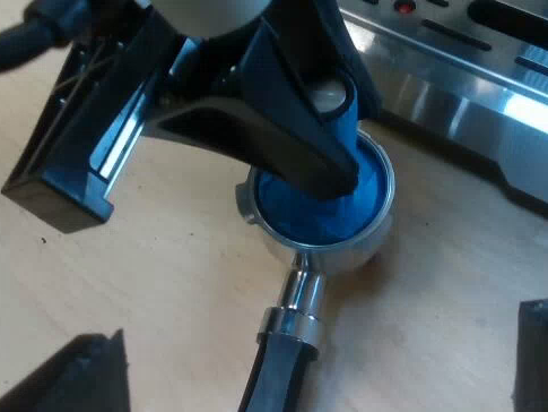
[INFO] farther object (the surface at (x=254, y=95) | the espresso machine located at (x=525, y=86)): espresso machine located at (x=525, y=86)
[INFO] camera-to-surface at (x=537, y=27) distance (m): 0.33
[INFO] camera-to-surface at (x=502, y=268) distance (m): 0.32
[INFO] the blue tamper located at (x=316, y=205) distance from lens (m): 0.27
[INFO] the surface at (x=398, y=22) z-depth (m): 0.33
[INFO] real distance the blue tamper located at (x=316, y=205) to the espresso machine located at (x=525, y=86) (m): 0.12
[INFO] depth to the surface at (x=80, y=106) (m): 0.17
[INFO] distance from camera to the surface at (x=470, y=100) (m): 0.31
